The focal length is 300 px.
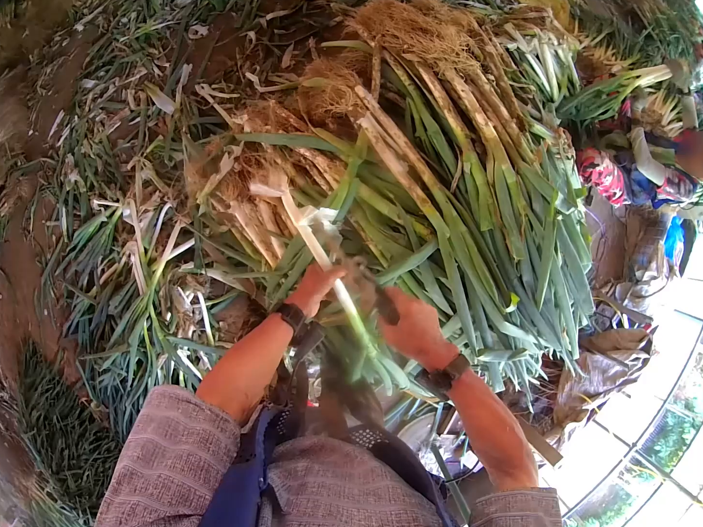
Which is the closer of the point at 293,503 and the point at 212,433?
the point at 293,503

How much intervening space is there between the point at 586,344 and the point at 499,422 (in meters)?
1.62

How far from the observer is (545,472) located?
1.21 metres

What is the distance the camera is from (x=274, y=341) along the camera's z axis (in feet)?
1.39

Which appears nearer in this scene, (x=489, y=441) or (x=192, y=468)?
(x=192, y=468)

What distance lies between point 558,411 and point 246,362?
1.58m

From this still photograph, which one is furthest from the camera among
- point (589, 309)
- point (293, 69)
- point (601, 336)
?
point (601, 336)

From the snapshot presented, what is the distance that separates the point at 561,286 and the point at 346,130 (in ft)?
1.95

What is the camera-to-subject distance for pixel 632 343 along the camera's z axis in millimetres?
1092

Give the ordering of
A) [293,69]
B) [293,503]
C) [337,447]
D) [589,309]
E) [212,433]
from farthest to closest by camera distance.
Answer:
[293,69] → [589,309] → [337,447] → [212,433] → [293,503]

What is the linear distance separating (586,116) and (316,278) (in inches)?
55.57

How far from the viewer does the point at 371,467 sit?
0.27m

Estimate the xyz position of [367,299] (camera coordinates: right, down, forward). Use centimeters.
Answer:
(2.6, 5.7, 46.9)

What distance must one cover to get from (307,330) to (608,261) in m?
2.09

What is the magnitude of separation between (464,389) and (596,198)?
5.948ft

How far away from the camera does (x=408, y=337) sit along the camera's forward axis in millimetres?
439

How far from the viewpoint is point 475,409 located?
35.4 centimetres

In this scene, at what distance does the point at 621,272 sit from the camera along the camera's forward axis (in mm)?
1521

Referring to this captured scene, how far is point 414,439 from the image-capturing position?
1343 mm

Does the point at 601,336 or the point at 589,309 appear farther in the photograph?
the point at 601,336

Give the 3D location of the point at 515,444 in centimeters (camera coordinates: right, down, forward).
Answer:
(21.8, 24.0, 29.7)

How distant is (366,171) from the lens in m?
0.62

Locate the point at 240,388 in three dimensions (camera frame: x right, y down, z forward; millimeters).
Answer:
(-140, 155, 329)
